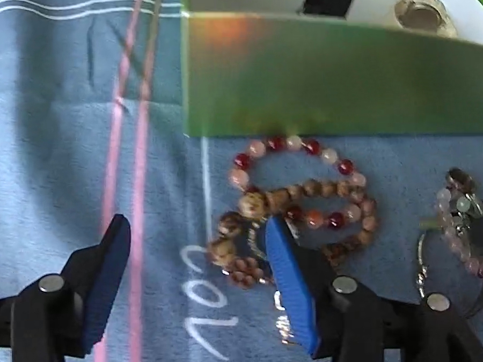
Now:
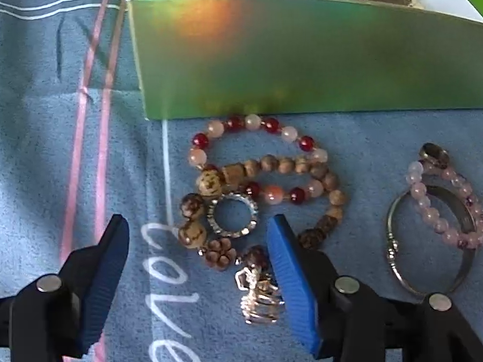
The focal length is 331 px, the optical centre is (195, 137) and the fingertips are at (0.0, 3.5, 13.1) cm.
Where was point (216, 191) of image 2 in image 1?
[258, 214]
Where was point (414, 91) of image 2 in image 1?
[443, 116]
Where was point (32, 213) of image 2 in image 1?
[66, 231]
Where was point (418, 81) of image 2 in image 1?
[448, 107]
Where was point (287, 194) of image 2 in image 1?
[327, 219]
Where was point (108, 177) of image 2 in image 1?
[146, 195]
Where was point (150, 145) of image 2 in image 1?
[190, 163]
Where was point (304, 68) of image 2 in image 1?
[342, 91]
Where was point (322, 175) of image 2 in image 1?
[360, 200]
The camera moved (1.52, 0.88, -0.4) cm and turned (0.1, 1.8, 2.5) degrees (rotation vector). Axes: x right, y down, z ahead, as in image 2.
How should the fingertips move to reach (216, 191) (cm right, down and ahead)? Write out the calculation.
Match in image 1: (258, 214)
Lens distortion: small
With the camera's turn undone = (258, 214) rotated by (-0.1, -1.8, -2.5) degrees = (251, 212)
Disparity in x = 251 - 216 = 35 px
Pixels from centre = 251 - 195 = 56 px
Depth = (focal length * move right - pixels from centre * move ahead) / disparity = (331 * 1.52 - 56 * (-0.4)) / 35 = (503.12 - (-22.4)) / 35 = 525.52 / 35 = 15.0 cm
Right of the camera = (x - centre x) * depth / focal length = (216 - 195) * 15.0 / 331 = 1.0 cm
Down from the camera = (y - centre y) * depth / focal length = (191 - 137) * 15.0 / 331 = 2.4 cm
From the fingertips = (right, down, depth) - fingertips = (1.0, 2.4, 15.0) - (0.0, 3.5, 13.1) = (1.0, -1.1, 1.9) cm
Would the fingertips close on that exact spot? no
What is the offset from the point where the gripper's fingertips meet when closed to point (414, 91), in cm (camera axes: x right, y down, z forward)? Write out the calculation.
Match in image 1: (443, 116)
Lens distortion: too large to triangulate
Depth ~ 15.8 cm
Right of the camera ~ 12.5 cm
Down from the camera ~ -2.6 cm
From the fingertips = (right, down, depth) - fingertips = (12.5, -2.6, 15.8) - (0.0, 3.5, 13.1) = (12.5, -6.1, 2.7) cm
Would the fingertips close on that exact spot? no
